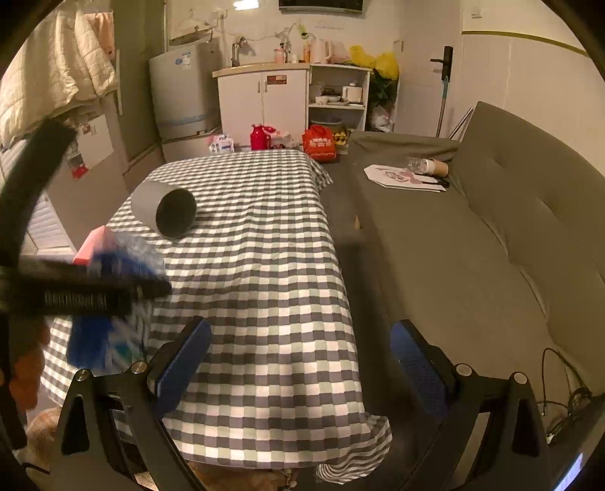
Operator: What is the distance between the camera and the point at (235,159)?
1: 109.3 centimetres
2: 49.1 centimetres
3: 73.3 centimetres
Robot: 2
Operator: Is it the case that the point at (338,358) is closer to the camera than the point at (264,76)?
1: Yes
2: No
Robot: 1
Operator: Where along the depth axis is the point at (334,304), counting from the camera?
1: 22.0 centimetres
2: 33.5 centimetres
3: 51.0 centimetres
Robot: 1
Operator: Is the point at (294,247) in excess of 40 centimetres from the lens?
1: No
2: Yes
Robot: 1
